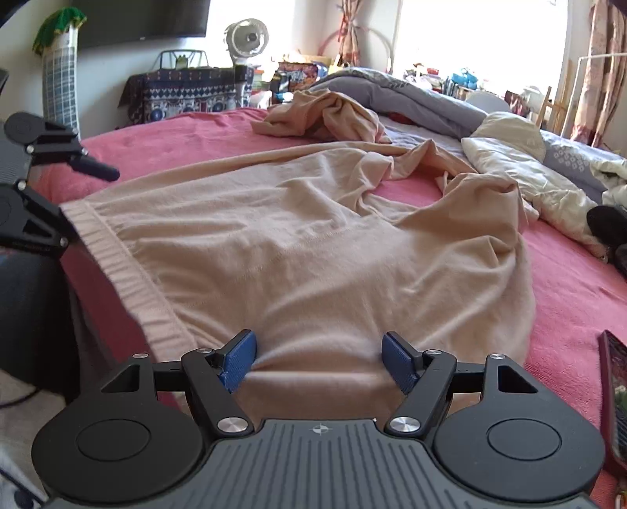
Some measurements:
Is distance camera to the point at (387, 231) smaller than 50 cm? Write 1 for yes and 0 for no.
1
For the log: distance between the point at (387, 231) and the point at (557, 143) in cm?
108.4 cm
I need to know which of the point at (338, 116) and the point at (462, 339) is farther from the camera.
My answer is the point at (338, 116).
